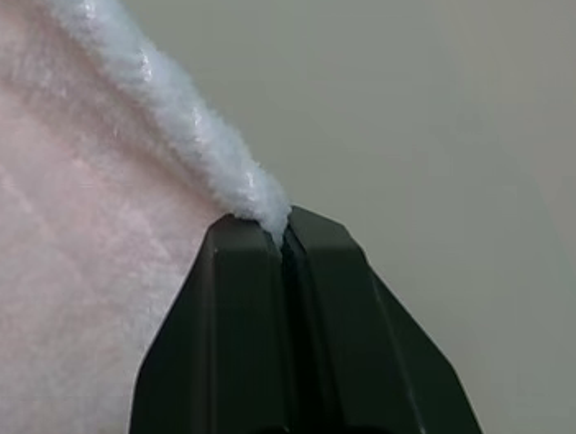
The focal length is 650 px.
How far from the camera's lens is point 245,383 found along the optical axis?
2.45 inches

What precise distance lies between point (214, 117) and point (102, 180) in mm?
26

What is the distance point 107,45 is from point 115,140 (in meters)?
0.02

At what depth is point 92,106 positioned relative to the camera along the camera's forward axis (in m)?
0.10

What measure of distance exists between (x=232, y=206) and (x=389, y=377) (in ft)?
0.11

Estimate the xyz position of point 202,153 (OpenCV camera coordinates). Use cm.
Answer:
(-1.2, -0.9, 9.1)

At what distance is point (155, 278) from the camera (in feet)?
0.35

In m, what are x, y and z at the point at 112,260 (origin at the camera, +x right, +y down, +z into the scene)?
(-0.029, 0.007, 0.107)

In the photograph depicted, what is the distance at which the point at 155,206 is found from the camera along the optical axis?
10.3 centimetres

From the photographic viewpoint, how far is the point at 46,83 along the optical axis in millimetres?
97

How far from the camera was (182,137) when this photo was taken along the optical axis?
0.280ft

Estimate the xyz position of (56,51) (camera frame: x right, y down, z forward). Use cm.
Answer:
(-3.5, -2.5, 9.4)

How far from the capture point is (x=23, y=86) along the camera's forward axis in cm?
9.9

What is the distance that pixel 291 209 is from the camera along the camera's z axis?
0.09m

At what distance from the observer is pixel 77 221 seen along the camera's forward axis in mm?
106

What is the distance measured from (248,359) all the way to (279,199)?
0.098 feet
